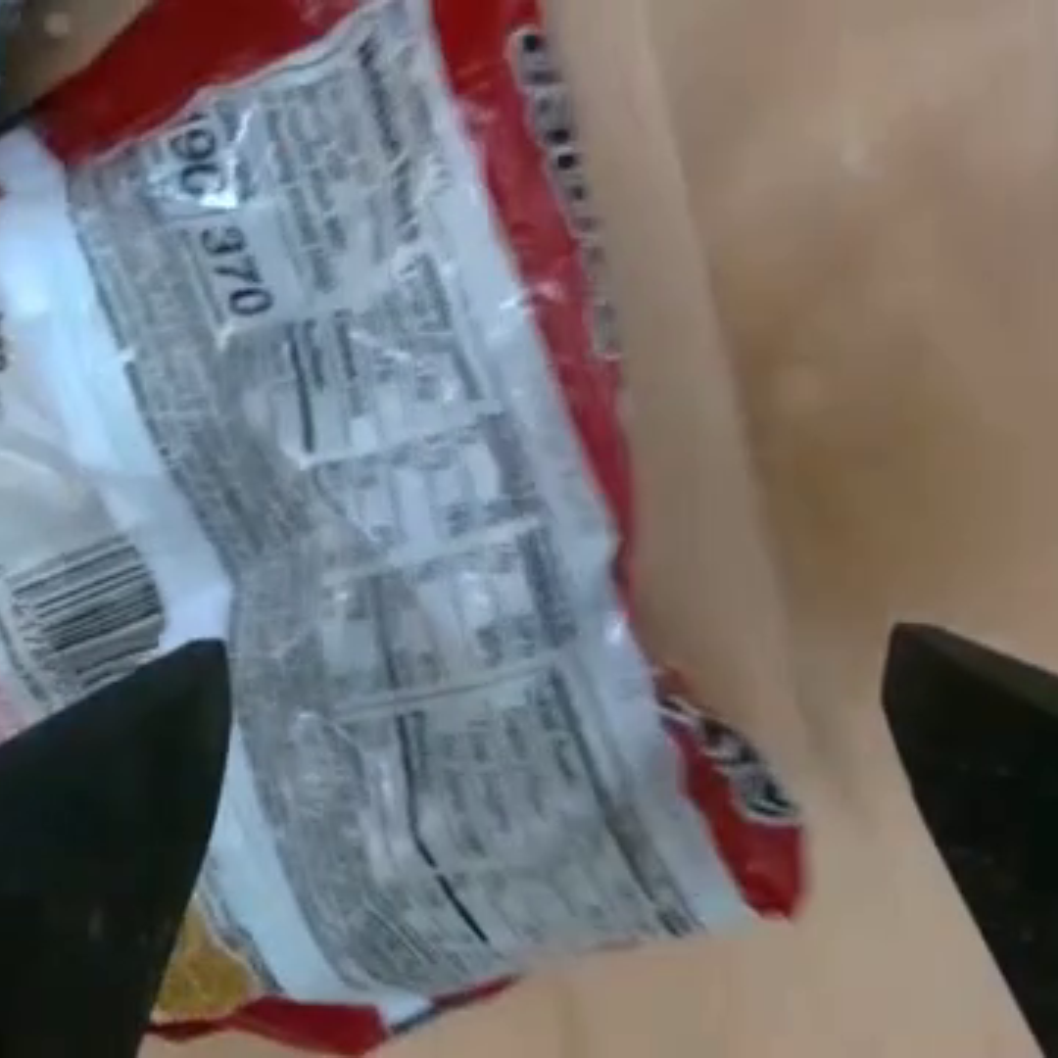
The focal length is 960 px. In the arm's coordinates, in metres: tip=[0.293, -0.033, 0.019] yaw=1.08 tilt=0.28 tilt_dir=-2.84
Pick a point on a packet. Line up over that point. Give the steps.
Packet: at (192, 357)
Where the gripper would land: (553, 695)
Offset right in the image ≈ -0.043 m
Offset up in the image ≈ 0.038 m
Image right, in the arm's axes = (cos(yaw), sin(yaw)) = (cos(1.08), sin(1.08)) = (0.471, 0.882)
Image up, in the arm's axes = (-sin(yaw), cos(yaw)) = (-0.882, 0.471)
Move = offset right × image right + offset up × image up = -0.043 × (0.471, 0.882) + 0.038 × (-0.882, 0.471) = (-0.054, -0.020) m
Target = tip + move = (0.293, -0.033) + (-0.054, -0.020) = (0.239, -0.053) m
Distance to move = √((-0.054)² + (-0.020)²) = 0.058 m
Lined up already (within 0.02 m)? 0.058 ≥ 0.02, so no
